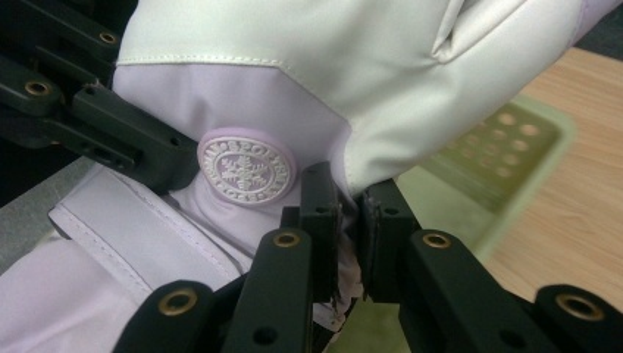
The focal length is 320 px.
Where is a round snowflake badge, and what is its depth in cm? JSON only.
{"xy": [246, 161], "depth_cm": 8.9}
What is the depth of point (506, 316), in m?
0.047
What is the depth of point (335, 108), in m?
0.084
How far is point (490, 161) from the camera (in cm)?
24.8
